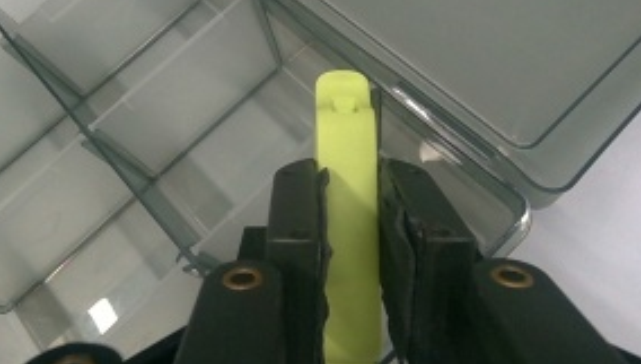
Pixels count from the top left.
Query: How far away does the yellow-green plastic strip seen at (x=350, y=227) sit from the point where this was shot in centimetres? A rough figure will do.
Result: Estimated at 9 centimeters.
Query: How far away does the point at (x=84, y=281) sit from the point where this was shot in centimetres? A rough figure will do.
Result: Estimated at 16 centimeters.
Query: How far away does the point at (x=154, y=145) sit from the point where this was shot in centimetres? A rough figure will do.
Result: Estimated at 15 centimeters.
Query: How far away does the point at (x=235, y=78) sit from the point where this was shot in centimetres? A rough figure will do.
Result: Estimated at 16 centimeters.
